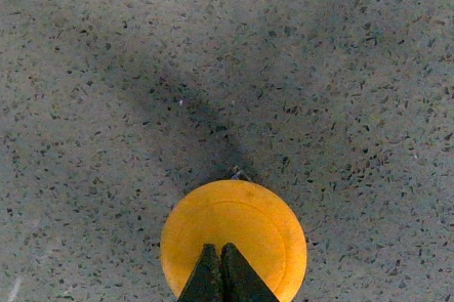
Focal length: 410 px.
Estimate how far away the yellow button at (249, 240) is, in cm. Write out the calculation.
Real size ≈ 3.8 cm
Opposite edges: (162, 233), (307, 246)
Size in pixels = sqrt((307 - 162)^2 + (246 - 233)^2) = 146 px
Depth = focal length * real size / size in pixels = 410 * 3.8 / 146 = 10.7 cm
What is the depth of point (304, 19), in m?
0.155
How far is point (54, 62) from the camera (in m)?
0.172
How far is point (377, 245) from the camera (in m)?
0.150
